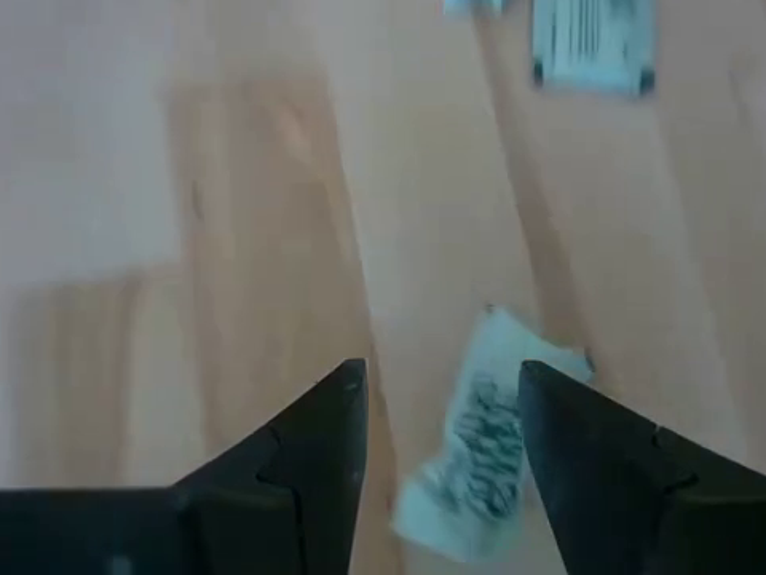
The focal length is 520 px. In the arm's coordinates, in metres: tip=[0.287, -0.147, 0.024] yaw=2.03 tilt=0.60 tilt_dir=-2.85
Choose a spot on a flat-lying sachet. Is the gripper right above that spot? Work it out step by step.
Flat-lying sachet: pixel (482, 457)
Going straight down, the gripper lands at: (432, 387)
Error right in the image ≈ 0.012 m
Error up in the image ≈ -0.016 m
Image right, in the arm's axes = (cos(yaw), sin(yaw)) = (cos(2.03), sin(2.03)) = (-0.443, 0.896)
Image up, in the arm's axes = (-sin(yaw), cos(yaw)) = (-0.896, -0.443)
Move = error right * image right + error up * image up = 0.012 * (-0.443, 0.896) + (-0.016) * (-0.896, -0.443) = (0.009, 0.018) m
Goal = tip + move = (0.287, -0.147) + (0.009, 0.018) = (0.296, -0.129) m
Length of the move = sqrt(0.009^2 + 0.018^2) = 0.02012 m
Lined up (within 0.02 m)? 0.02012 >= 0.02, so no
